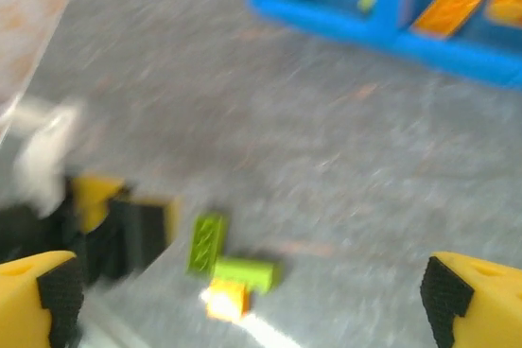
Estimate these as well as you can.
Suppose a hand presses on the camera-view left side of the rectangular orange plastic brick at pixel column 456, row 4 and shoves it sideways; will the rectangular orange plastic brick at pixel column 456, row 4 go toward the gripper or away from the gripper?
away from the gripper
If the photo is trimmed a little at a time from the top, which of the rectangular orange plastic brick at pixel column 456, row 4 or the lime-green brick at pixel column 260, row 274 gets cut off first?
the rectangular orange plastic brick
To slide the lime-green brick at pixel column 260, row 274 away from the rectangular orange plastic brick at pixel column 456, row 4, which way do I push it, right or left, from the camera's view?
left
